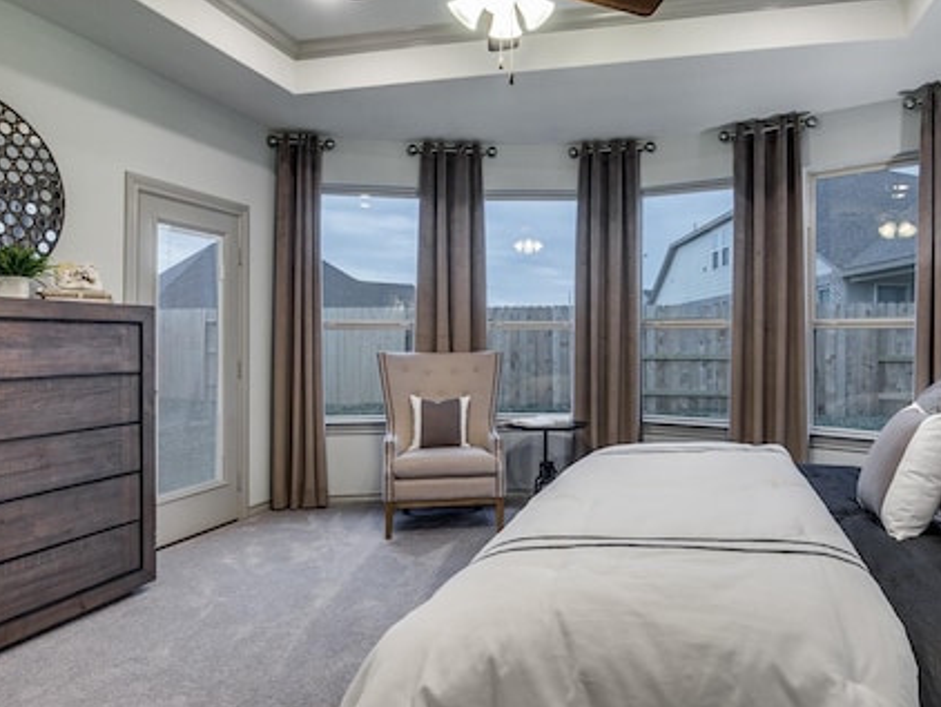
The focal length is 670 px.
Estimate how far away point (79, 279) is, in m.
2.934
